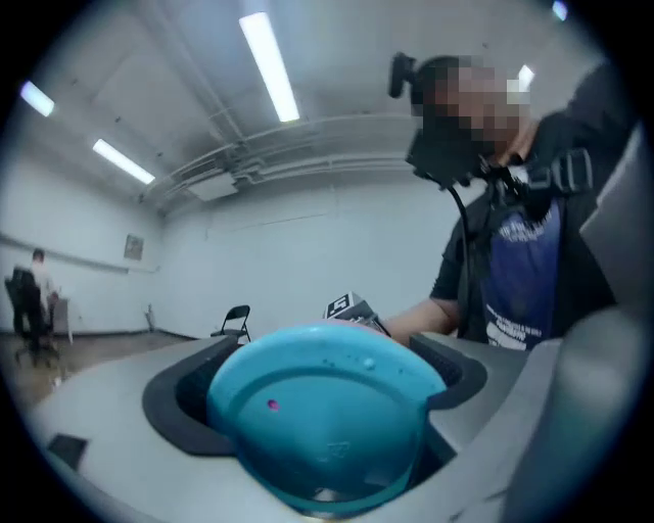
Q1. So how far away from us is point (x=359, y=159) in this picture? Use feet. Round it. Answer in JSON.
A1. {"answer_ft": 9}

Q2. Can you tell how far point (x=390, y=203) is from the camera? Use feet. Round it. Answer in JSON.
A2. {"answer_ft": 10}

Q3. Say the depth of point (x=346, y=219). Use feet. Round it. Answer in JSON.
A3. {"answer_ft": 10}

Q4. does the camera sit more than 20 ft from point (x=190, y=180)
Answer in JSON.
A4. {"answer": false}

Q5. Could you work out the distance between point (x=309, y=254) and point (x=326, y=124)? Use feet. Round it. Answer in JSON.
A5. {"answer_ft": 9}

